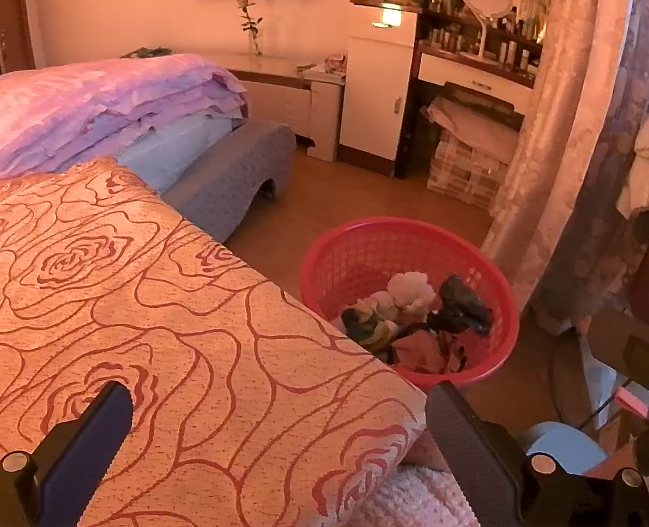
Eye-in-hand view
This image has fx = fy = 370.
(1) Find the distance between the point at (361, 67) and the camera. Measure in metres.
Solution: 1.39 m
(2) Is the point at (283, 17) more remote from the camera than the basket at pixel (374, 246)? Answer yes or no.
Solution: yes
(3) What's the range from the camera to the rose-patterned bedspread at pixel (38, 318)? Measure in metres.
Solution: 0.19 m
